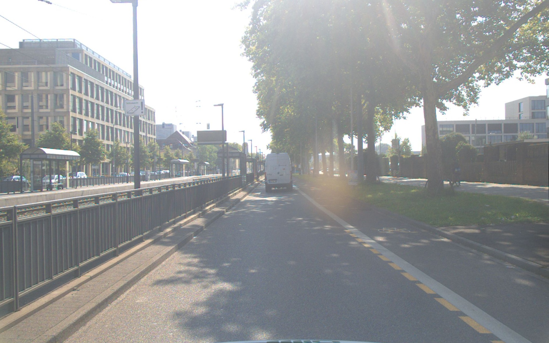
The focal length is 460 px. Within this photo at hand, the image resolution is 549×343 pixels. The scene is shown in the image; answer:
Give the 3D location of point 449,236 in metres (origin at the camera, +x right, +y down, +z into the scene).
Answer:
(3.91, 1.48, 10.58)

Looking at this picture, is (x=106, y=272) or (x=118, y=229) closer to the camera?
(x=106, y=272)

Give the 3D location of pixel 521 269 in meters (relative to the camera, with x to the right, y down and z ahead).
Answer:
(3.82, 1.51, 7.28)

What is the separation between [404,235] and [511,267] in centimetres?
336

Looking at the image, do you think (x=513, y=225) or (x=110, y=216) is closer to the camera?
(x=110, y=216)

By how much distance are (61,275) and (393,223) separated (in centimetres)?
960

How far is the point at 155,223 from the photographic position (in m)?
9.54

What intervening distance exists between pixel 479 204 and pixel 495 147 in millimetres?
20288

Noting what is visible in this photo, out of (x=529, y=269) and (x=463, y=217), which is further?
(x=463, y=217)

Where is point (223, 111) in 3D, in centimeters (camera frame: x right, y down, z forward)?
(-296, -290, 2445)

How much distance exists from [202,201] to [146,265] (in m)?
8.72

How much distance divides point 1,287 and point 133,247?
382 cm

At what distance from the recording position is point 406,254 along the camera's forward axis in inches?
329

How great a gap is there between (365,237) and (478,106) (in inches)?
1050

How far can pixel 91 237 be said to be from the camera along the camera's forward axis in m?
6.24

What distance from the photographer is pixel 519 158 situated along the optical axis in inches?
1160

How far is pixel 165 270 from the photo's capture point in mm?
6944

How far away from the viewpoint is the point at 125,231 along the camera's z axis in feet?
25.2

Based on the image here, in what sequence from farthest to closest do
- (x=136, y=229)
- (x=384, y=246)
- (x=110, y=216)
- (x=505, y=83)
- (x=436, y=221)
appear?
(x=505, y=83)
(x=436, y=221)
(x=384, y=246)
(x=136, y=229)
(x=110, y=216)

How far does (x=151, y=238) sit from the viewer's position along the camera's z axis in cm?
905

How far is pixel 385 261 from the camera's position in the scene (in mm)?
7893

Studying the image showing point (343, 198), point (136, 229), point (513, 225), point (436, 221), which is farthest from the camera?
point (343, 198)

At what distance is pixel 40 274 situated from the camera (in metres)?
4.85
